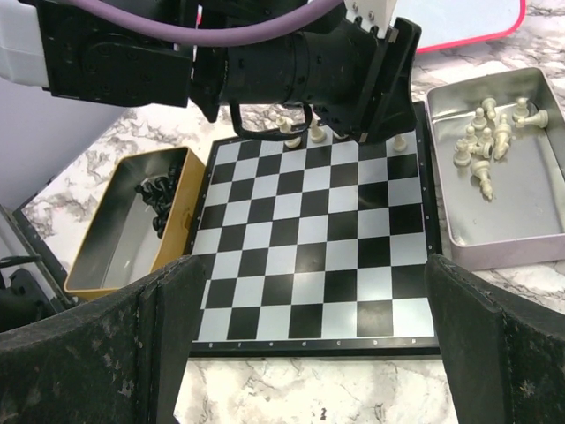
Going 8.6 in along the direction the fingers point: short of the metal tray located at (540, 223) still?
No
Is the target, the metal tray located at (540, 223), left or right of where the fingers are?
It's right for the metal tray located at (540, 223).
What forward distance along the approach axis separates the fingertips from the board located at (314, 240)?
5.9 in or so.
